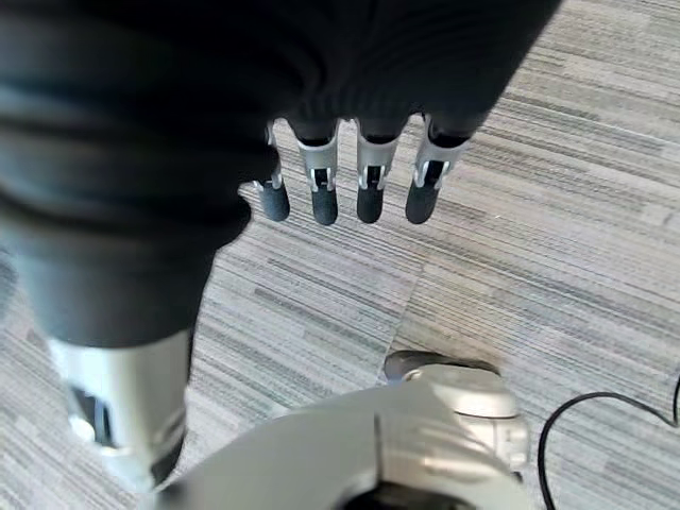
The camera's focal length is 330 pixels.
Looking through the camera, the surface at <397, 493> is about 13.1 centimetres away.
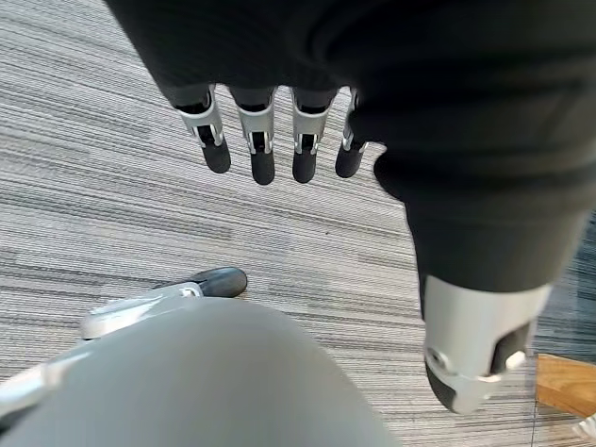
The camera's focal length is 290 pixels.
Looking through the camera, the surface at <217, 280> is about 51.1 centimetres away.
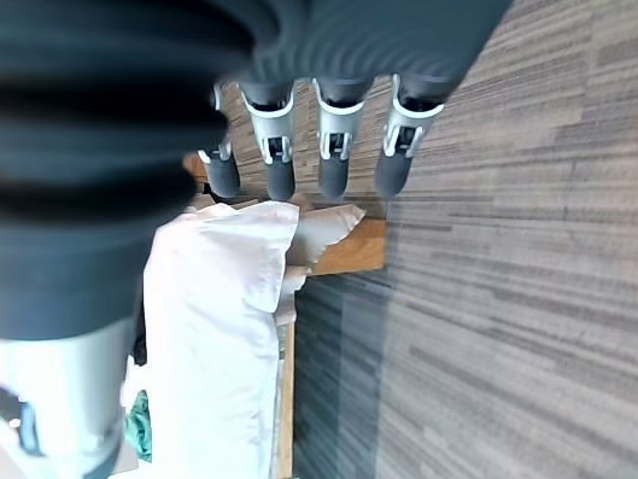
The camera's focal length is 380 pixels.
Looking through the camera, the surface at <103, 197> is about 6.8 centimetres away.
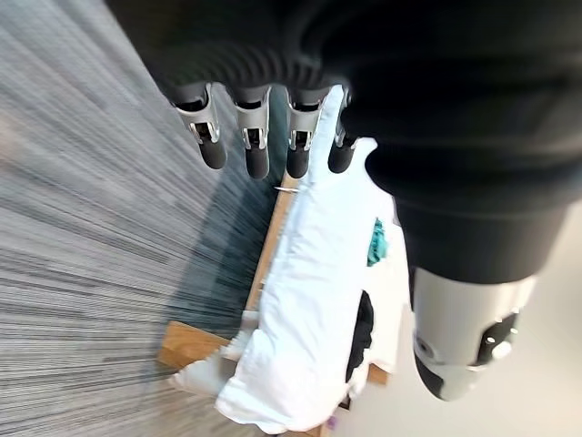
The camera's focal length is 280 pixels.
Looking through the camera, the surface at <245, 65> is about 7.2 centimetres away.
